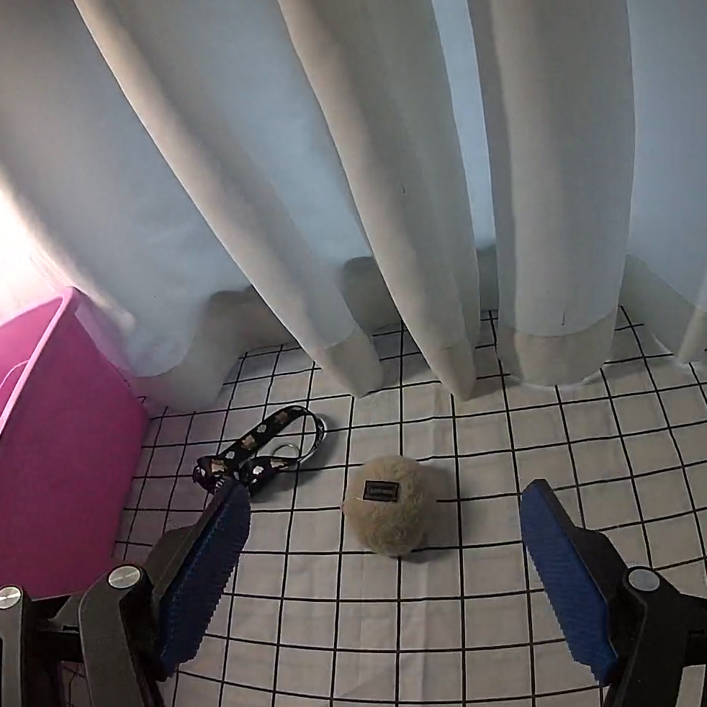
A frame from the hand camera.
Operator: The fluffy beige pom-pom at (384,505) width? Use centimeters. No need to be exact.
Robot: about 6 cm
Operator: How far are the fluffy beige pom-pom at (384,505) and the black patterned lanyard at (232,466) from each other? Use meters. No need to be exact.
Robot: about 0.14 m
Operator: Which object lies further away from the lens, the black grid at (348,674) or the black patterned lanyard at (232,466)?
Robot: the black patterned lanyard
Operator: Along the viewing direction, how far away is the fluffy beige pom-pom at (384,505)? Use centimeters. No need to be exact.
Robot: about 30 cm
